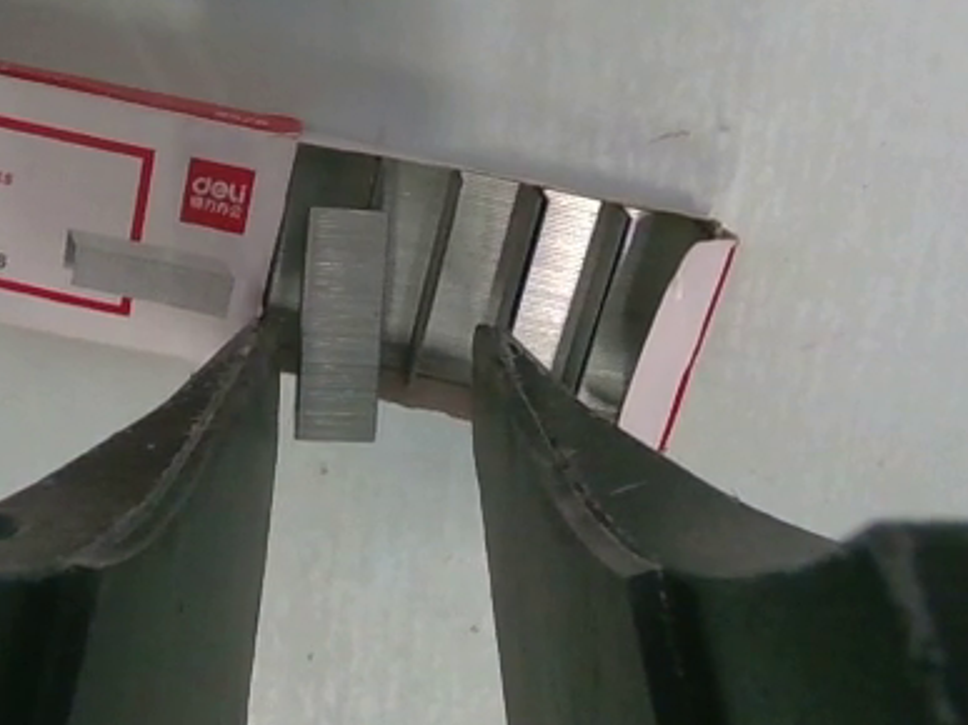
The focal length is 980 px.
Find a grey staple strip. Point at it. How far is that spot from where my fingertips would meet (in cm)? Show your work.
Where the fingertips would meet: at (373, 350), depth ≈ 14.9 cm
Grey staple strip: at (346, 263), depth ≈ 15.0 cm
Ahead = object depth - fingertip depth = 15.0 - 14.9 = 0.1 cm
Right of the fingertips ≈ -0.4 cm
Down from the fingertips ≈ -1.3 cm
Distance = √(ahead² + right² + down²) = √(0.1² + (-0.4)² + (-1.3)²) = 1.4 cm
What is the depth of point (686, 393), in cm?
16.2
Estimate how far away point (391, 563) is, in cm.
17.2
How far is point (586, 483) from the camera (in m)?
0.086
